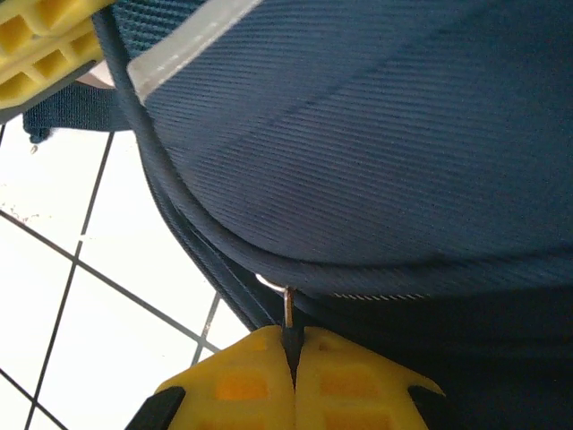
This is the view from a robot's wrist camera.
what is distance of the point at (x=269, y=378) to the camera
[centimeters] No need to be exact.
7 centimeters
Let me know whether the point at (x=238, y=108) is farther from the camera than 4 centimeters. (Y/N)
Y
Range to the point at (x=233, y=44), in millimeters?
64 millimeters
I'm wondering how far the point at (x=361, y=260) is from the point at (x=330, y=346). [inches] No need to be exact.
1 inch
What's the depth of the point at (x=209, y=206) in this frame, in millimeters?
75 millimeters
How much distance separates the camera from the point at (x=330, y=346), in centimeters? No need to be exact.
8 centimeters
